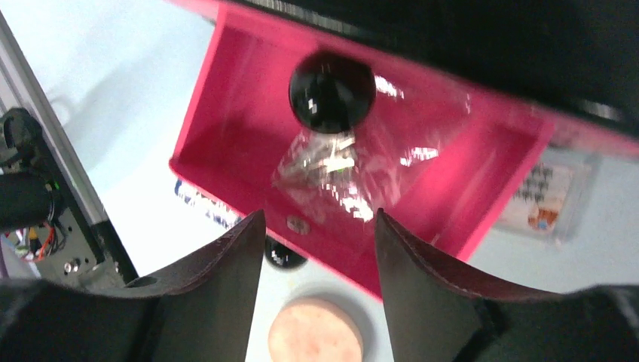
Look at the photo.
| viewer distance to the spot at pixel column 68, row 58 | 0.339 m. |
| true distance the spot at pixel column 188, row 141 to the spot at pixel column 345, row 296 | 0.188 m. |
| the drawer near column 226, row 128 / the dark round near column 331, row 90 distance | 0.123 m. |
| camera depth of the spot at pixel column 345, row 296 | 0.290 m. |
